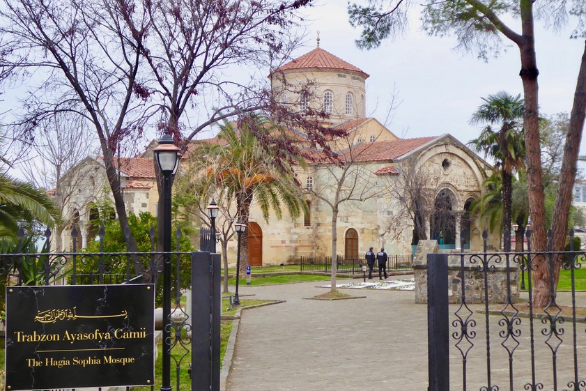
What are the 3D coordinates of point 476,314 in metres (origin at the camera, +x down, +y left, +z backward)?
(2.69, -4.13, -15.23)

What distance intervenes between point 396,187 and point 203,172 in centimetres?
1252

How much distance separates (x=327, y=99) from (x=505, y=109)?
13147 millimetres

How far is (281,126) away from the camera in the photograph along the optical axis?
556 inches

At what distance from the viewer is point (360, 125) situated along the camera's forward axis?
1378 inches

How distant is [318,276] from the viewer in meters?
33.5

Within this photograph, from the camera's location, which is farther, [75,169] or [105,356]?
[75,169]

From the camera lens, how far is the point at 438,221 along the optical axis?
38018 millimetres

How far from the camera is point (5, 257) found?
18.0ft

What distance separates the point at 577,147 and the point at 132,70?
9610 mm

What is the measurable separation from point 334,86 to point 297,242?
9.66 meters

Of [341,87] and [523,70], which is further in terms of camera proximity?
[341,87]

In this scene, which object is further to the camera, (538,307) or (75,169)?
(75,169)

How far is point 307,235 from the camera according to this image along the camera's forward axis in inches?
1594

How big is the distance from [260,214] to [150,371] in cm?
3409

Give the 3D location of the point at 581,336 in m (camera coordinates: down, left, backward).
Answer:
(2.45, -5.02, -11.76)

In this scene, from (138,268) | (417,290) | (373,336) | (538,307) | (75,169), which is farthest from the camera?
(75,169)

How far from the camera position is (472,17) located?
14.7m

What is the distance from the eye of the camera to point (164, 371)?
6.62 metres

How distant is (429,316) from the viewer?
5.35 m

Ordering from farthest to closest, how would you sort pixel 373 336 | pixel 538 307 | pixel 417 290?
pixel 417 290, pixel 538 307, pixel 373 336

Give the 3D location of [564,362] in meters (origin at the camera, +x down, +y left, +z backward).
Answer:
(2.32, -3.78, -9.41)

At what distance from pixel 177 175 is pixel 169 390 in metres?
20.5
